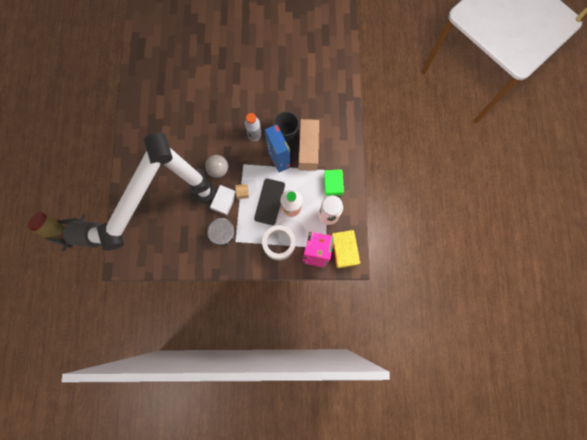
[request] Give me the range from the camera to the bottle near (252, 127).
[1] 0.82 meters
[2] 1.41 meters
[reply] 2
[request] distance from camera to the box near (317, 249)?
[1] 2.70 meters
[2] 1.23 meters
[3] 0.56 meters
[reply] 2
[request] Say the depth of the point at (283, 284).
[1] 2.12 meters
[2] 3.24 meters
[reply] 1
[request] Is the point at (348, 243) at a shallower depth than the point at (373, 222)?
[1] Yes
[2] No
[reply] 1
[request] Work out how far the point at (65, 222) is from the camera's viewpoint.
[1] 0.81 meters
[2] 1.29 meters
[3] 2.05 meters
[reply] 2
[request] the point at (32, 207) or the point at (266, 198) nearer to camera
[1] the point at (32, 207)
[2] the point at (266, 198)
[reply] 2
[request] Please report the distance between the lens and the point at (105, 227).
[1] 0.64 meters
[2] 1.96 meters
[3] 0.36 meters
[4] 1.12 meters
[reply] 4
